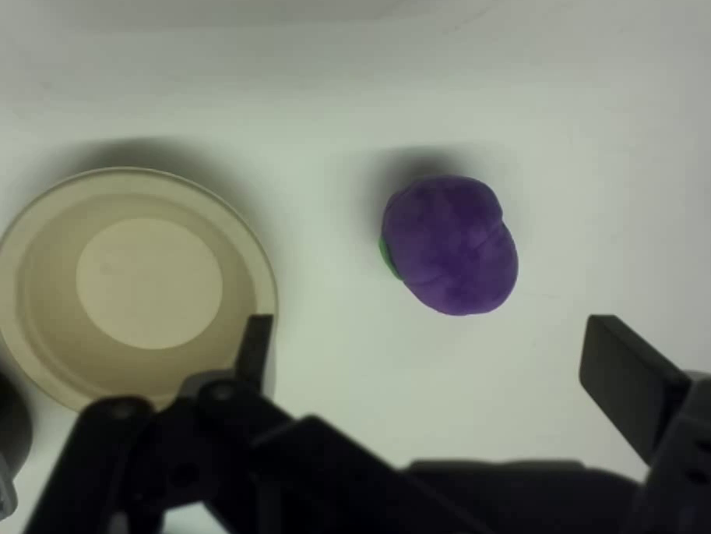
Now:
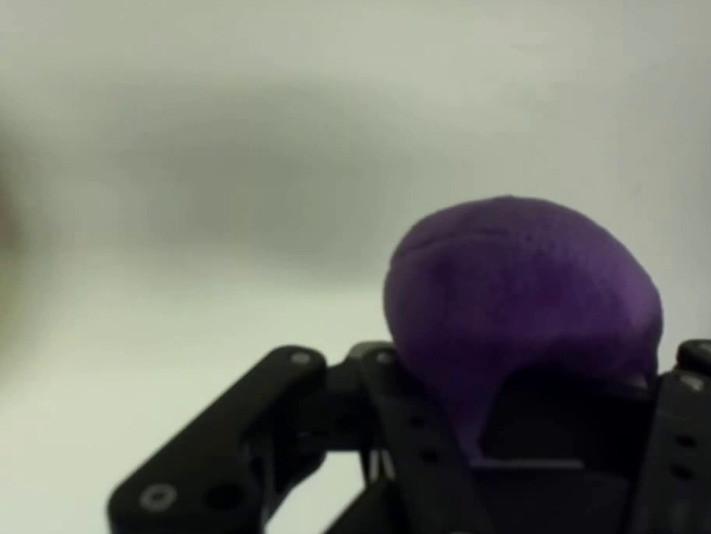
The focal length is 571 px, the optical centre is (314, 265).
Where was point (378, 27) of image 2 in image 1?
[507, 109]
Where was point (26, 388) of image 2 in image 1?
[281, 344]
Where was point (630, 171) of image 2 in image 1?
[706, 191]
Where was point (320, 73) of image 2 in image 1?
[466, 143]
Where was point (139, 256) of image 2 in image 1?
[347, 265]
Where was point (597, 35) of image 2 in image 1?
[679, 94]
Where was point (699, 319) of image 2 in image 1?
out of view
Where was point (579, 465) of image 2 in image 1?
on the gripper
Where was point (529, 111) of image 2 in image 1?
[621, 154]
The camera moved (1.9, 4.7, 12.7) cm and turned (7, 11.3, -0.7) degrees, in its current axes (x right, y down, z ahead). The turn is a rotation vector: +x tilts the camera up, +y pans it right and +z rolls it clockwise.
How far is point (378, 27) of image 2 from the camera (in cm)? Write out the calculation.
Same point in image 1: (507, 109)
Lens distortion: small
With the camera's turn undone = (507, 109) rotated by (-7, -11.3, 0.7) degrees = (386, 189)
Parallax in y = 189 - 27 = 162 px
Pixels from centre = 189 - 265 = -76 px
Depth = (focal length * move down - pixels from centre * move ahead) / parallax = (571 * 4.7 - (-76) * 12.7) / 162 = (2683.7 - (-965.2)) / 162 = 3648.9 / 162 = 22.5 cm
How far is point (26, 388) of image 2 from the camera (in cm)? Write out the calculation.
Same point in image 1: (281, 344)
Lens distortion: small
With the camera's turn undone = (281, 344) rotated by (-7, -11.3, 0.7) degrees = (161, 420)
Parallax in x = 161 - 26 = 135 px
Pixels from centre = 161 - 314 = -153 px
Depth = (focal length * move right - pixels from centre * move ahead) / parallax = (571 * 1.9 - (-153) * 12.7) / 135 = (1084.9 - (-1943.1)) / 135 = 3028 / 135 = 22.4 cm
